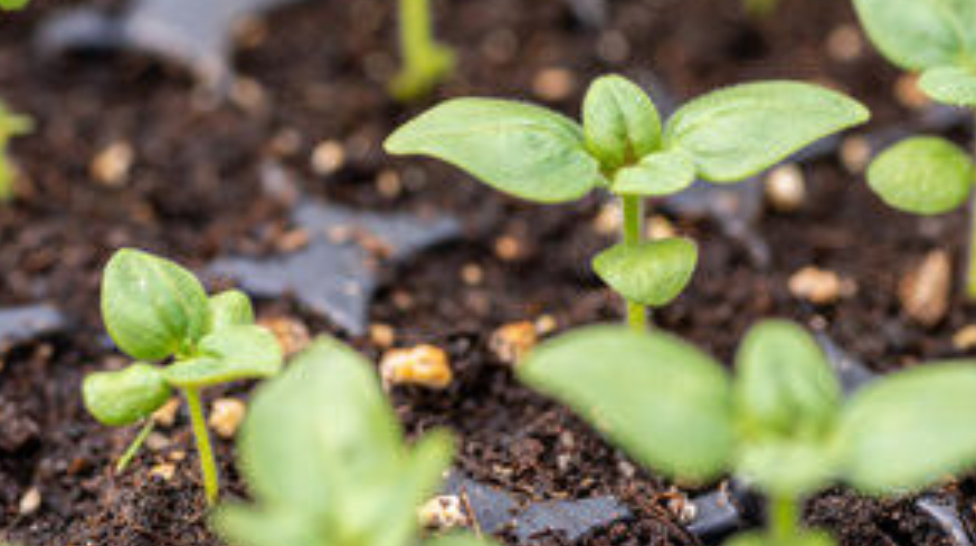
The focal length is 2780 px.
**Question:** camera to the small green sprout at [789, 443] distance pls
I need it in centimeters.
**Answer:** 21.9

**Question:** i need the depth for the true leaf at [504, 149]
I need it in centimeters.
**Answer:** 24.8

